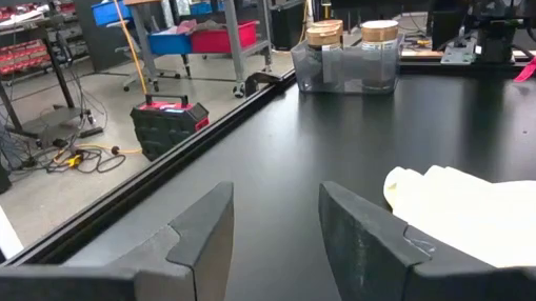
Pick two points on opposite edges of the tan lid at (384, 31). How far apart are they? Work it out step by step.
True size: about 5.8 cm
Edge pixels: (361, 31), (397, 31)
Size in the image = 397 - 361 = 36 px
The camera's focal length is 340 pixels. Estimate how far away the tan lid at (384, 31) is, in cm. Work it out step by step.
Depth = focal length * true size / size in the image = 340 * 5.8 / 36 = 54.8 cm
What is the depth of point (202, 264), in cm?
6.3
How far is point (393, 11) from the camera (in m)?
1.06
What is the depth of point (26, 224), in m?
1.90
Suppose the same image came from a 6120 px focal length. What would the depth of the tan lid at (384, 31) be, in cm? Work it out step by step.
Depth = focal length * true size / size in the image = 6120 * 5.8 / 36 = 986.0 cm
